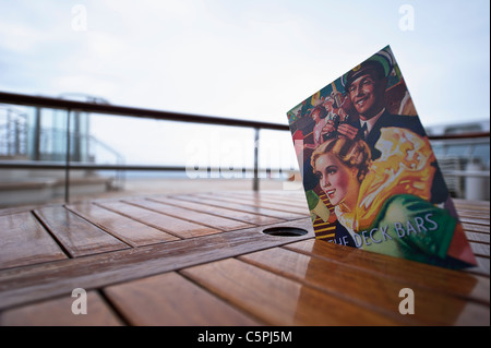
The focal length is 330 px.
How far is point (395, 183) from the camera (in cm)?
31.0
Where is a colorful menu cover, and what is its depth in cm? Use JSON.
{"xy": [374, 168], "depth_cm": 32.7}
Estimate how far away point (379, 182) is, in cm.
32.4
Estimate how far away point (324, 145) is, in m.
0.38
